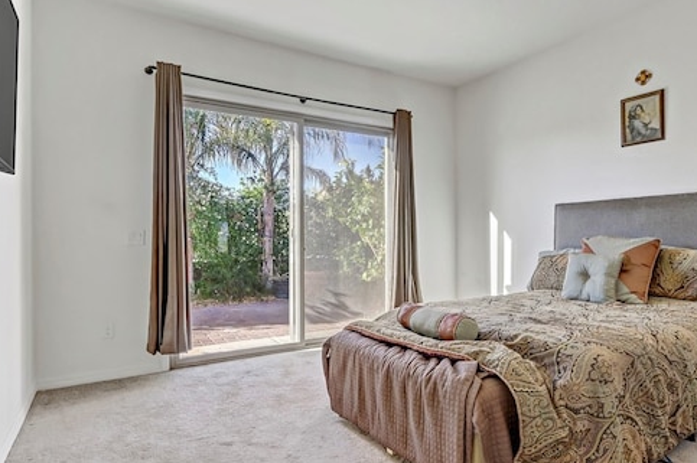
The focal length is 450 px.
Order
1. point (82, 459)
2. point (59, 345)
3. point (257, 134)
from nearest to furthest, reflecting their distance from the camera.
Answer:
point (82, 459) < point (59, 345) < point (257, 134)

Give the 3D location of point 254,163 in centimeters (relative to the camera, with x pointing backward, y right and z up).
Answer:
(-394, -80, 58)

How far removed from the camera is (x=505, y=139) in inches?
175

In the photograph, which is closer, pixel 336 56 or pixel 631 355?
pixel 631 355

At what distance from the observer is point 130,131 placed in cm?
345

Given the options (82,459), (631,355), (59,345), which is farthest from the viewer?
(59,345)

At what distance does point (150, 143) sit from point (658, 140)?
3734 millimetres

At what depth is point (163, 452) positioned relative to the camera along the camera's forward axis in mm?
2149

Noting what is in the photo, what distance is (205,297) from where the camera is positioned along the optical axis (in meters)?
3.69

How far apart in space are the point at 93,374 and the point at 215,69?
246 centimetres

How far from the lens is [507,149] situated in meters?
4.45

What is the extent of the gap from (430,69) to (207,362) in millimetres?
3416

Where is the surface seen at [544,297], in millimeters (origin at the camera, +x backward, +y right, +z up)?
(-2935, 1310, -443)

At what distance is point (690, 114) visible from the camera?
300 cm

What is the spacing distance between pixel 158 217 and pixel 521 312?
2.55m

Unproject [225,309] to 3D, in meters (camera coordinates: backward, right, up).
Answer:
(-3.79, -1.01, -0.65)

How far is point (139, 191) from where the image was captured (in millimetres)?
3466

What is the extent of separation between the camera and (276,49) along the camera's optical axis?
3.99 meters

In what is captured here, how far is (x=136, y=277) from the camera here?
11.3 ft

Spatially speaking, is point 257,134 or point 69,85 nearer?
point 69,85

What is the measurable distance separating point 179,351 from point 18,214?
133 cm

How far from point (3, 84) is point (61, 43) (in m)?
1.76

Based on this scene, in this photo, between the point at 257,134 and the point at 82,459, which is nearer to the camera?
the point at 82,459
